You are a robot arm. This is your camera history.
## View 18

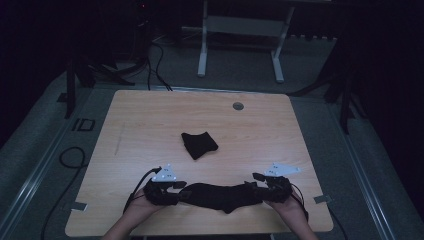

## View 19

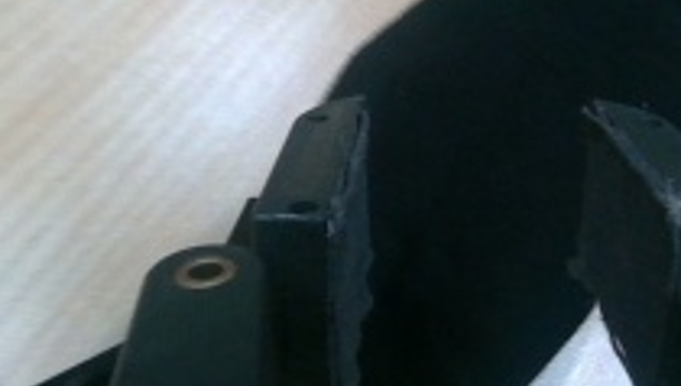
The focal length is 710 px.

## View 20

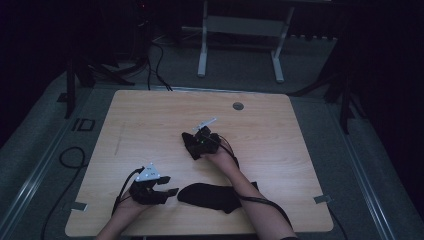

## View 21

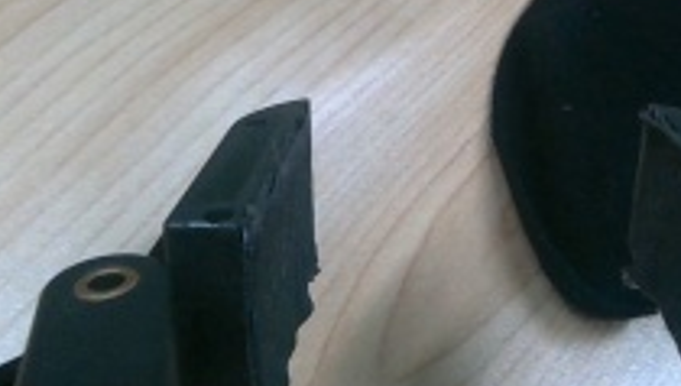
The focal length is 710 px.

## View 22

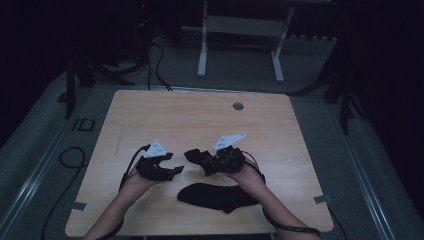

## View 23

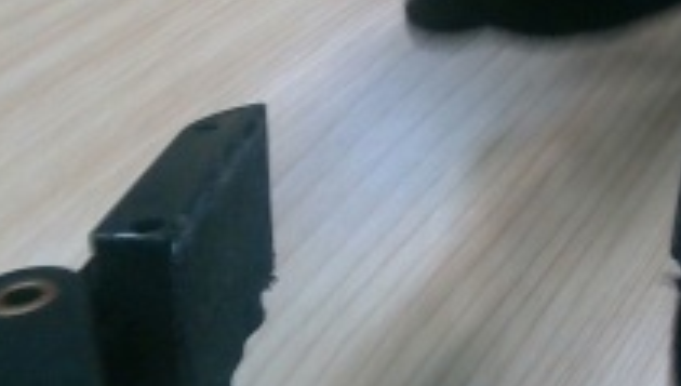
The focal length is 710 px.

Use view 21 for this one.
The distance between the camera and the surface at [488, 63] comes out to 16 cm.
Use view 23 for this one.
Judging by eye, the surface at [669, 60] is 21 cm from the camera.
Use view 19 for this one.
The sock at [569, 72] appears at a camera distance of 17 cm.
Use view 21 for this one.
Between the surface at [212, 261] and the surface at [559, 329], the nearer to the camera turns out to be the surface at [212, 261].
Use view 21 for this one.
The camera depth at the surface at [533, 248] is 14 cm.
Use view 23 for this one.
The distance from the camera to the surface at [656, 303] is 17 cm.
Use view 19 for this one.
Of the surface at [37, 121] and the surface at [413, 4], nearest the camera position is the surface at [37, 121].
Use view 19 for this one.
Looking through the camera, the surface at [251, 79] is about 16 cm away.
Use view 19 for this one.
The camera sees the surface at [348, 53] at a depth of 17 cm.
